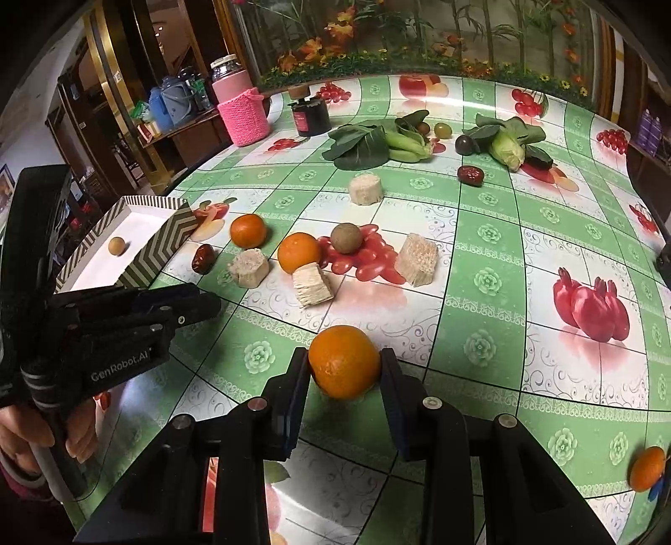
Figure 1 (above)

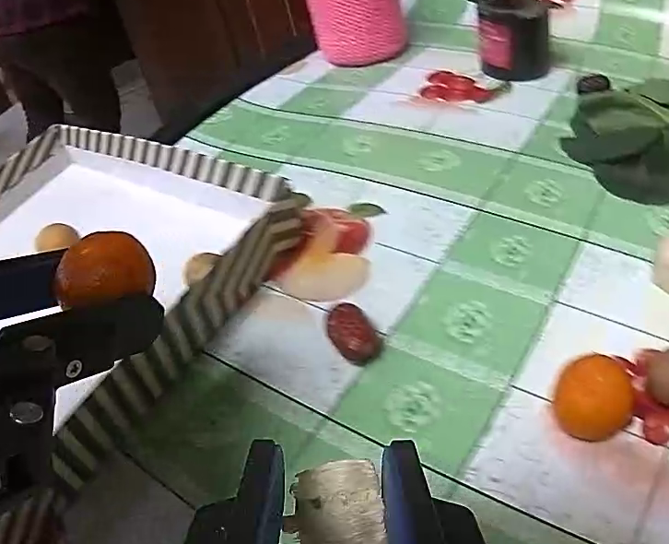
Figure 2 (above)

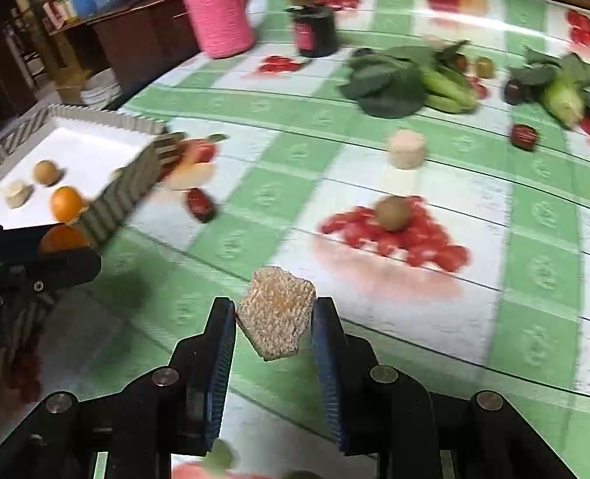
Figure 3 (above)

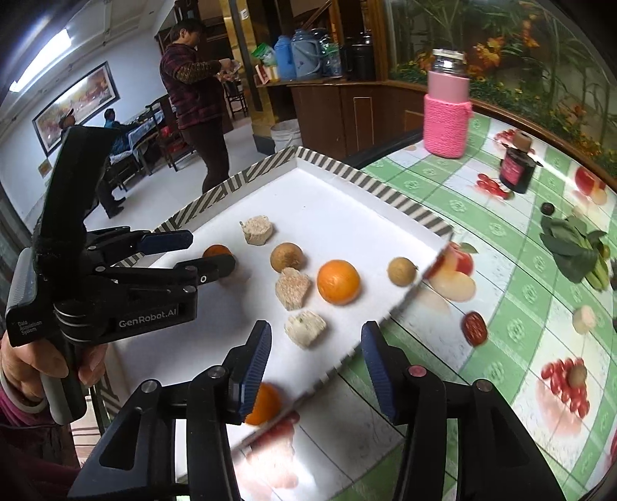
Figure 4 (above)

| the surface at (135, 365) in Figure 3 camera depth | 180 millimeters |
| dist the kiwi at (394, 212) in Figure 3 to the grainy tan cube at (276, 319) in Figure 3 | 116 millimeters |
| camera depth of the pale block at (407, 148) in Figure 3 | 236 millimeters |
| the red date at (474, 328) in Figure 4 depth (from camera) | 144 millimeters |
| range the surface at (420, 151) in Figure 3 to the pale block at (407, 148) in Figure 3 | 10 millimeters |
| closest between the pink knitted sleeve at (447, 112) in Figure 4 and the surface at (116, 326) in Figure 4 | the surface at (116, 326) in Figure 4 |
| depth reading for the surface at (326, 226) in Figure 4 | 238 millimeters |
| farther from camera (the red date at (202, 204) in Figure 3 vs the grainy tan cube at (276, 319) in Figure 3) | the red date |
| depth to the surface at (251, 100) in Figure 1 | 342 millimeters |
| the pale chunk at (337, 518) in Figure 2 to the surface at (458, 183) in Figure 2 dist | 236 millimeters |
